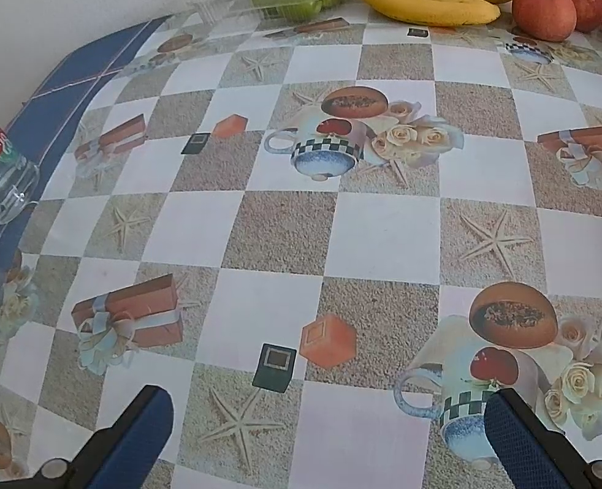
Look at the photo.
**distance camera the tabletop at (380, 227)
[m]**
The camera is 0.228m from the tabletop at (380, 227).

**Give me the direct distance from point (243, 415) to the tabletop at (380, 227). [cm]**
I get 13.6cm.

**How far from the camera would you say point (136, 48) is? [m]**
It's 0.465m away.

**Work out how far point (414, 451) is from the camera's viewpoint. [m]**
That's 0.158m.

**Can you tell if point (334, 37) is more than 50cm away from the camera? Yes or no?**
No.

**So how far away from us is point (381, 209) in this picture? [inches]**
Around 9.2in.

